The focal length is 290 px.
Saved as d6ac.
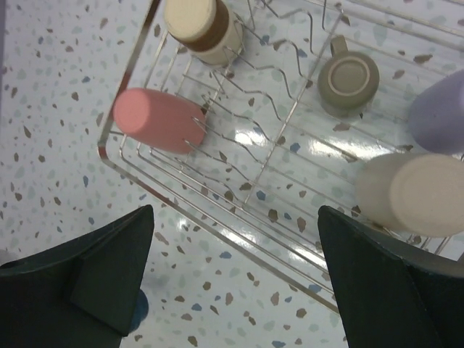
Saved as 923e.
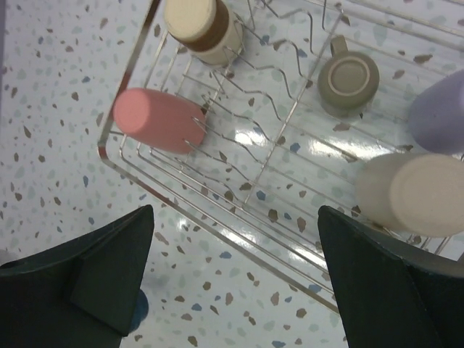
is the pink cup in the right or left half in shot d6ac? left
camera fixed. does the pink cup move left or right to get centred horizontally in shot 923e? right
